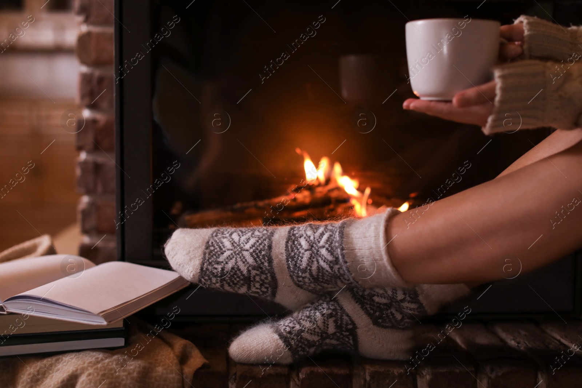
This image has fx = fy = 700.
Question: From this photo, how wide is the white ceramic cup? No need to be exact. Don't use digits.
Answer: Four inches

Question: is the patterned knitted sock located at (287, 259) over 1.6 inches wide
Reply YES or NO.
Answer: YES

Question: Please determine how far apart the patterned knitted sock located at (287, 259) and the white ceramic cup located at (450, 55) are. No need to be exact. Don't use digits.
Answer: Eleven inches

Question: How far does the book page located at (104, 286) lie from the point of view of this shot? No need to be exact. Don't use digits.
Answer: Thirty-two inches

